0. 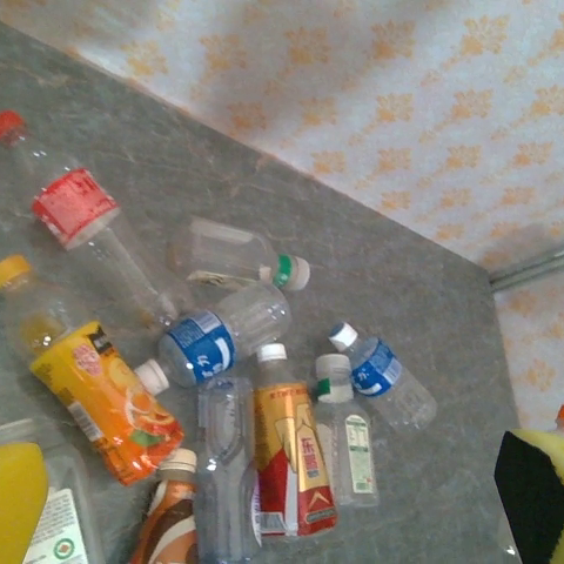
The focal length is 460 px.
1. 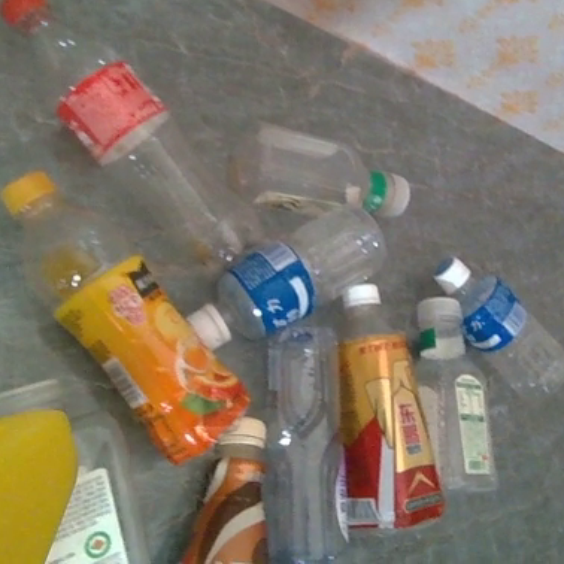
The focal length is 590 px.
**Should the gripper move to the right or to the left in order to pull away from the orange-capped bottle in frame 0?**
right

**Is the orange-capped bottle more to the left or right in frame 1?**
left

